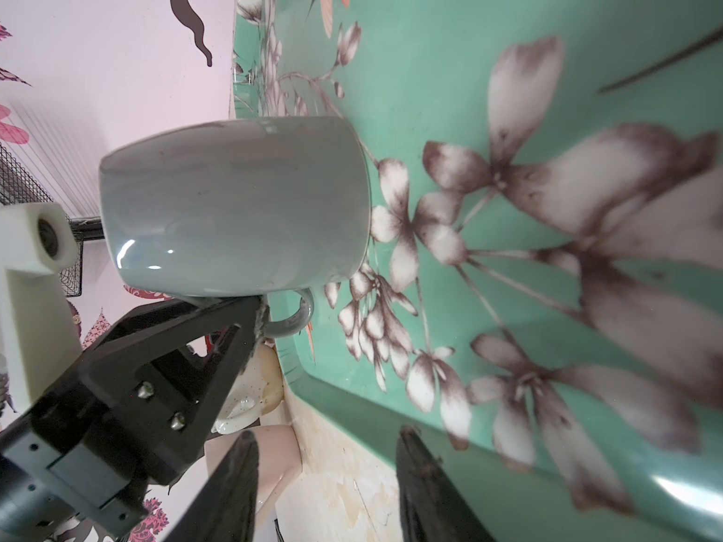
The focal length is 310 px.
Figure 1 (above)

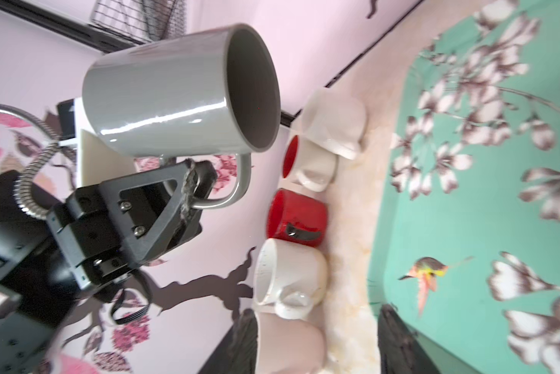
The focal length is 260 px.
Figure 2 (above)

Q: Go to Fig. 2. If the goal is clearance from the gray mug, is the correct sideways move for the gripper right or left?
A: right
